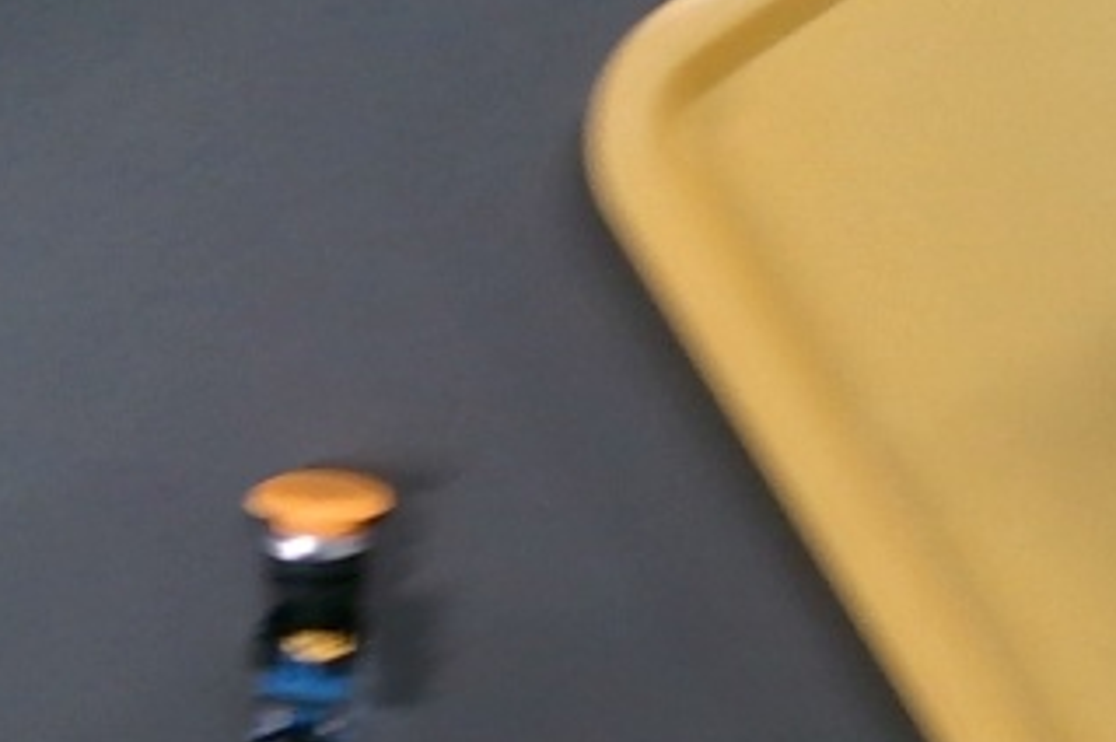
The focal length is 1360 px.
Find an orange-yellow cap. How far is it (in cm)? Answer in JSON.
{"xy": [320, 498], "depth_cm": 39.2}
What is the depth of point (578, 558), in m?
0.41
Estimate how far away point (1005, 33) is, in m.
0.36
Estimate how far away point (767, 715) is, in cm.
41.7
